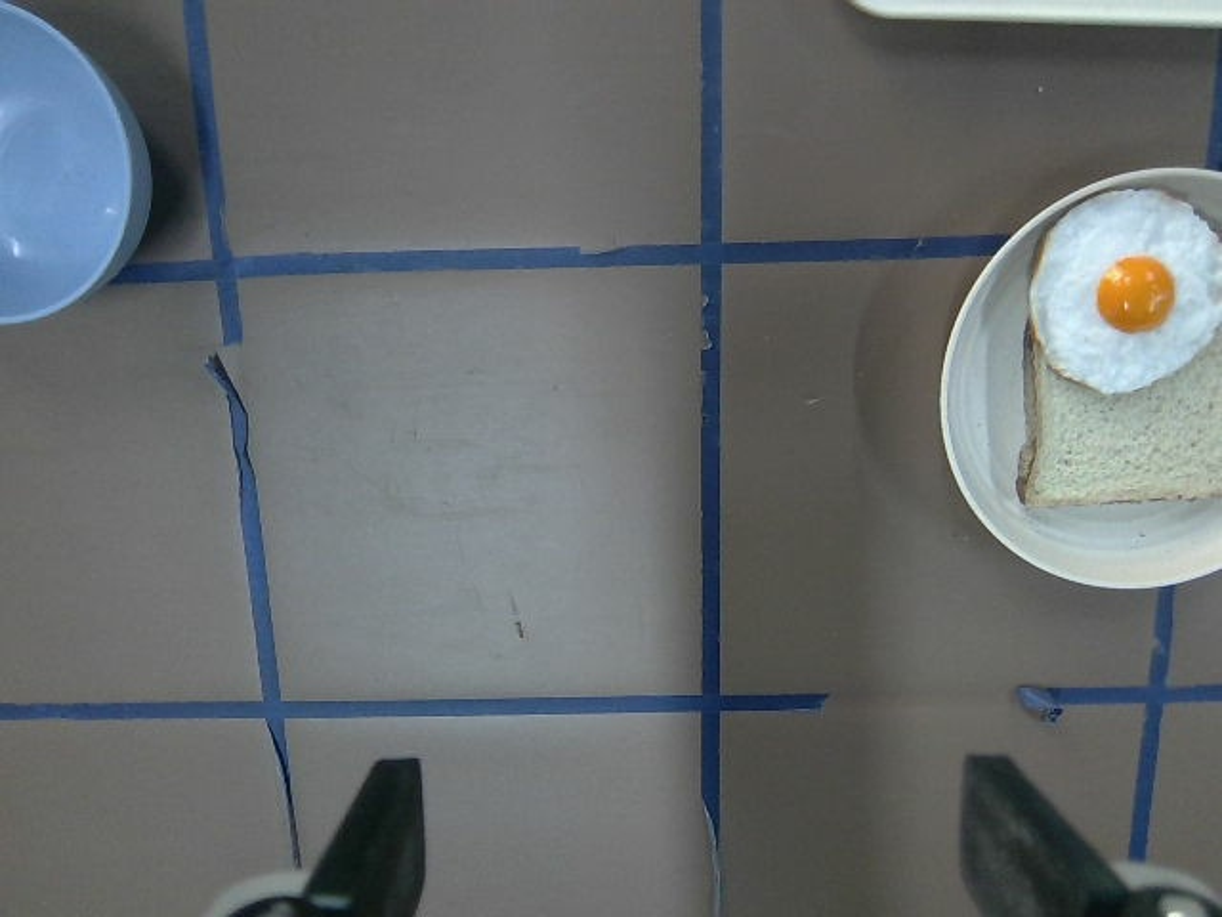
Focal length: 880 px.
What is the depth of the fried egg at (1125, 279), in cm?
40.9
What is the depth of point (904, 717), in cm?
48.7
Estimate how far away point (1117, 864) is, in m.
0.50
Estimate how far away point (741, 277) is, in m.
0.44
